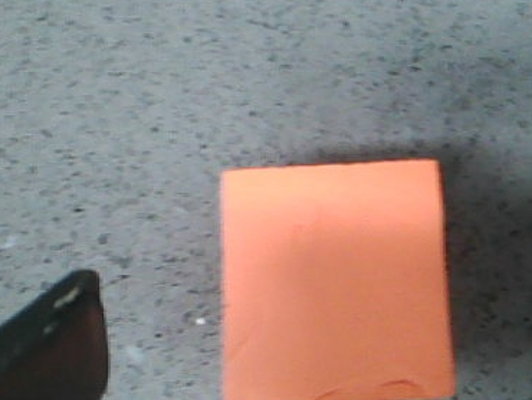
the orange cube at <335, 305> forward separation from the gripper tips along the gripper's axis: 57 millimeters
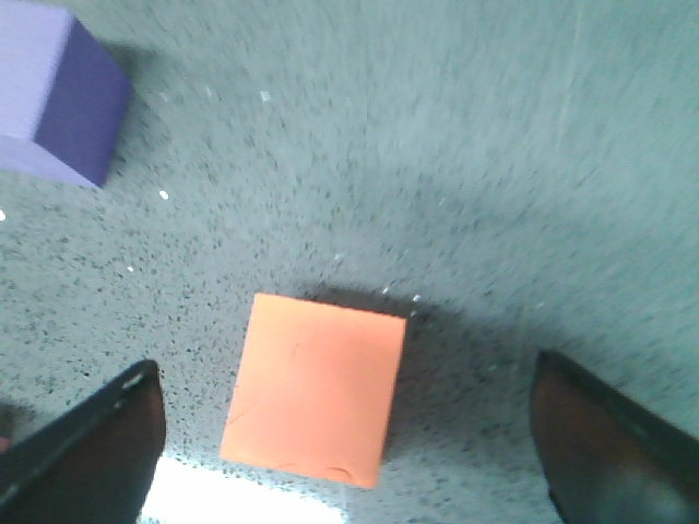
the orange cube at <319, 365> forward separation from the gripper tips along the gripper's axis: 74 millimeters
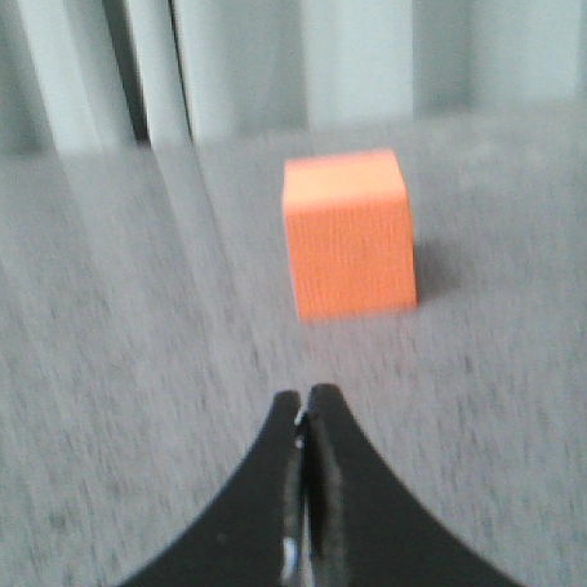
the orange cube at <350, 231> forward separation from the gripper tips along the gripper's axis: 185 millimeters
